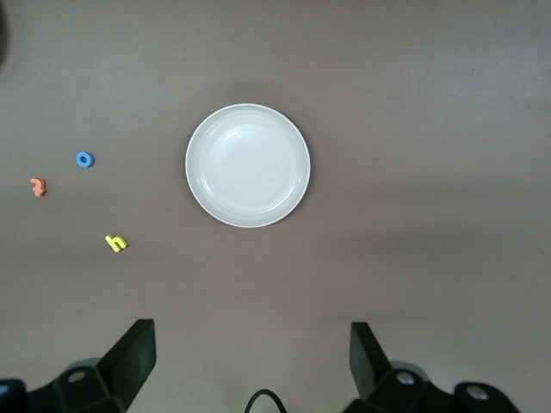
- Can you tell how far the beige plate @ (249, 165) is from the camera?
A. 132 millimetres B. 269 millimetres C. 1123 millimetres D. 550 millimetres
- D
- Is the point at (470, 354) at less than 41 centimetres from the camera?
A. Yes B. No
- B
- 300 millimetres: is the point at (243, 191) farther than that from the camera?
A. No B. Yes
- B
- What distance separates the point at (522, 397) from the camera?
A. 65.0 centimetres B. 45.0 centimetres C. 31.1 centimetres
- A
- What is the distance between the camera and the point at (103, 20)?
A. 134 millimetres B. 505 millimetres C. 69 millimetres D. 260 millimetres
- B
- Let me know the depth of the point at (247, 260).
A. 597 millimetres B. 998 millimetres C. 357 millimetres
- A
